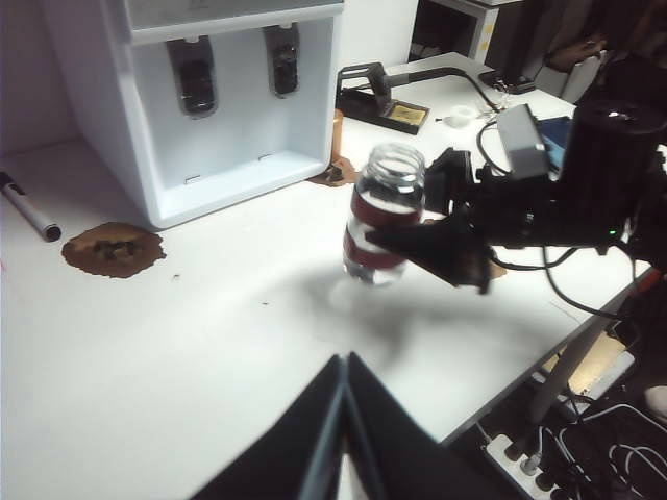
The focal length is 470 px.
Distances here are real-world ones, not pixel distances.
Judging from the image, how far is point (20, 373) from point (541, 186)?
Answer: Roughly 46.3 centimeters
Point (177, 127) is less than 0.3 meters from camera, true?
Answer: No
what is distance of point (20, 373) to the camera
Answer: Roughly 41.3 centimeters
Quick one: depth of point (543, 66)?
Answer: Roughly 253.6 centimeters
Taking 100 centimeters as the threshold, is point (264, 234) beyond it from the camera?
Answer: No
